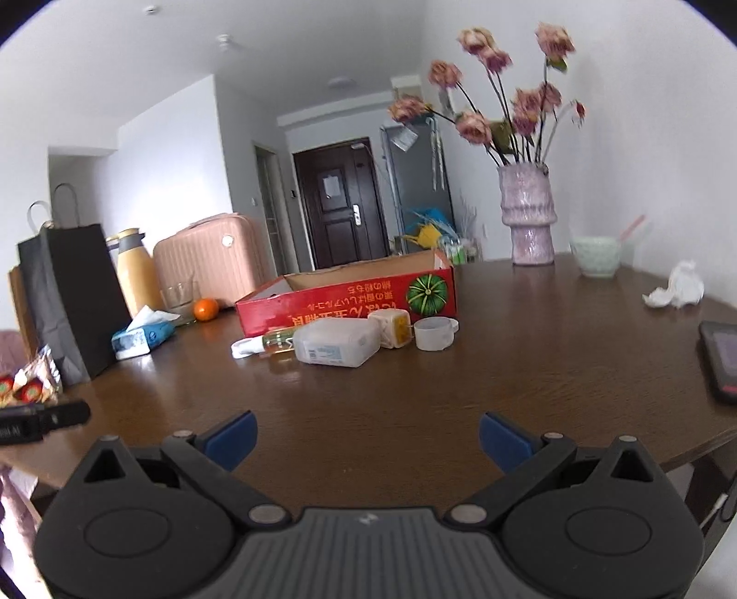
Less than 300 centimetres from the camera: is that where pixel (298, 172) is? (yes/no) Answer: no
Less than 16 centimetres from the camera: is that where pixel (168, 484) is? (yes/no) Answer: yes
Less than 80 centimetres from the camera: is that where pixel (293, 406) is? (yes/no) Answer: yes
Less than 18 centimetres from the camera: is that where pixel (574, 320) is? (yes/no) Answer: no
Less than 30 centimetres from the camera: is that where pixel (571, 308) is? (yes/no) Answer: no
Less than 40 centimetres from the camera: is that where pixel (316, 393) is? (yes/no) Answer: yes
